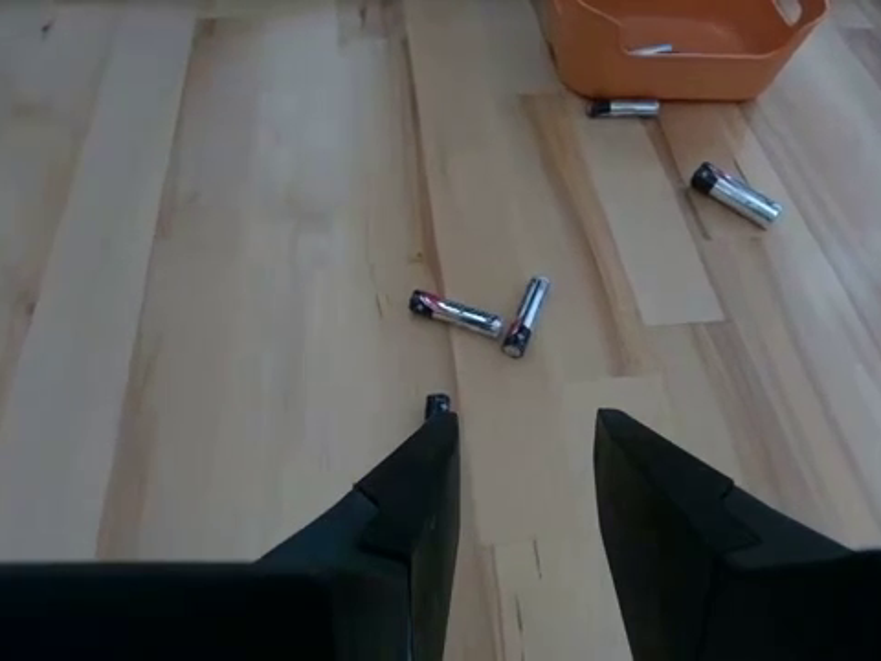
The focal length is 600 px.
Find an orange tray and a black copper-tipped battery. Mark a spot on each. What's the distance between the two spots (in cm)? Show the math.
Orange tray: pixel (735, 39), depth ≈ 41.4 cm
Black copper-tipped battery: pixel (518, 336), depth ≈ 26.8 cm
Difference in the image plane ≈ 26.5 cm
Depth difference = 41.4 - 26.8 = 14.6 cm
Straight-line distance = √(difference in the image plane² + depth difference²) = √(26.5² + 14.6²) = 30.3 cm
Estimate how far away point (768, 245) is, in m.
0.319
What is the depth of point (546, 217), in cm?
31.8
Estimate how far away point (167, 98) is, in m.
0.347
